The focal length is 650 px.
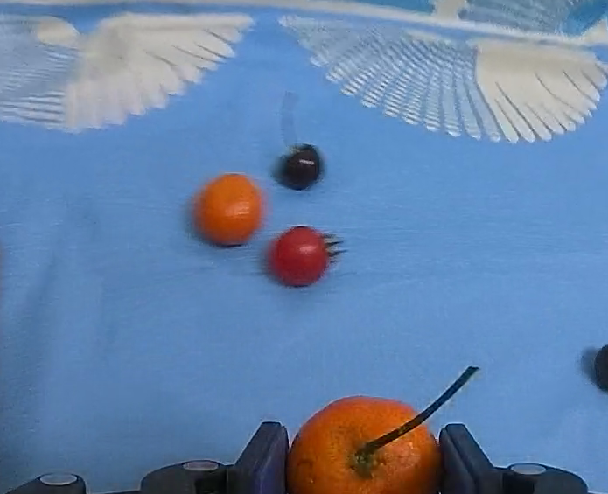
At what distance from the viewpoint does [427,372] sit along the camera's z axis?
1.051 ft

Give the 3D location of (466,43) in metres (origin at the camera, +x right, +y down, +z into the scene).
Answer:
(0.129, -0.166, 0.497)

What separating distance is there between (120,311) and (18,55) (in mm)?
243

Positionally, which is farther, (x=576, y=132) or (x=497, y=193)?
(x=576, y=132)

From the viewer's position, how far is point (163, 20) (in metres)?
0.46

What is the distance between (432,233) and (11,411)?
25.1cm

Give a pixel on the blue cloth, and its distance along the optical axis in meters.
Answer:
[473, 256], 0.370 meters

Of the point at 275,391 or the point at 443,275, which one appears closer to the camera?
the point at 275,391

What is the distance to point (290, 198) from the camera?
1.254 feet

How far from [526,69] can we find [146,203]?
1.037 ft

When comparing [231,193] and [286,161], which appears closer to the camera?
[231,193]

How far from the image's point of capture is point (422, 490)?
0.12 meters

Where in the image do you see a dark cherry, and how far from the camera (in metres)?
(298,166), 0.379 metres

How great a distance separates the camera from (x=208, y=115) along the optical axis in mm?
414

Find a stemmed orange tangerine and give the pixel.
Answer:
(364, 472)

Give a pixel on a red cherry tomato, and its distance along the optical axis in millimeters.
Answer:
[298,256], 335 millimeters

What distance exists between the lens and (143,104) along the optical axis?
0.41 metres

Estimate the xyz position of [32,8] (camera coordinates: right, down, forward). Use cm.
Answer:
(-21.6, -18.8, 45.7)

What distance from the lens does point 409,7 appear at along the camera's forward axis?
1.658ft

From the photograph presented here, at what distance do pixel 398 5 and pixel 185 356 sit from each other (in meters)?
0.34

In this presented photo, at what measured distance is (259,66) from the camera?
44.7cm
